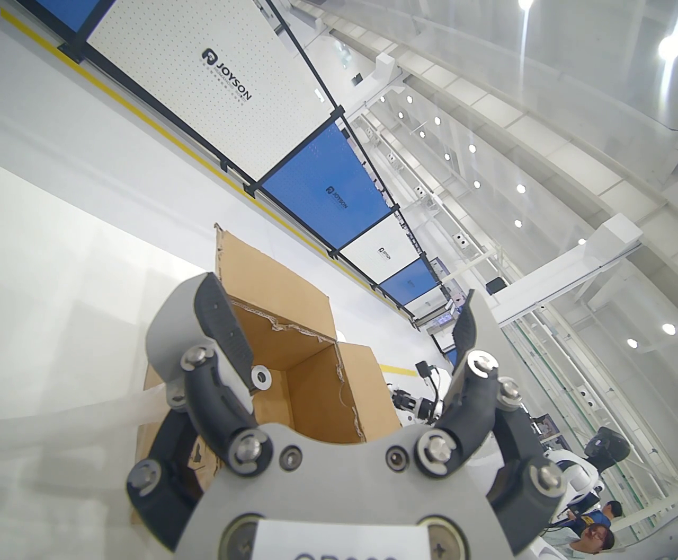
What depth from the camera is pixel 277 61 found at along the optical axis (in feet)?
5.559

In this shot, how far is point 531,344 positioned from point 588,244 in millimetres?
3039

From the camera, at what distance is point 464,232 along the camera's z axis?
628.5cm

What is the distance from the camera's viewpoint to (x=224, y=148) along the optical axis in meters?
2.010

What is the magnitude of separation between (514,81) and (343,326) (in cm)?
540.2

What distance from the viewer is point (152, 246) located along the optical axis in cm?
48.4

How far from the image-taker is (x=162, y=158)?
5.145ft

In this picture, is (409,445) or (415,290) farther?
(415,290)

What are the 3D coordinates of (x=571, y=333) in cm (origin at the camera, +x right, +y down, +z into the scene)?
(503.1, 120.1, 537.7)

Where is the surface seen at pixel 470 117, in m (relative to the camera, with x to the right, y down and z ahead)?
(2.770, -3.611, 5.463)

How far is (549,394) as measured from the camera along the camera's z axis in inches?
218.22

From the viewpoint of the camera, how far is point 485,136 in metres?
5.394

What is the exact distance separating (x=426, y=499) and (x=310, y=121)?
7.988 feet

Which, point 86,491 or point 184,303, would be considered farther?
point 86,491

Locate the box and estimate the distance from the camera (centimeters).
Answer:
(296, 318), 47.6 centimeters

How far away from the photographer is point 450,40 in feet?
15.564

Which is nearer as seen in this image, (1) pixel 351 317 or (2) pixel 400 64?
(1) pixel 351 317

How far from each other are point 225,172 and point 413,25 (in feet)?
19.906
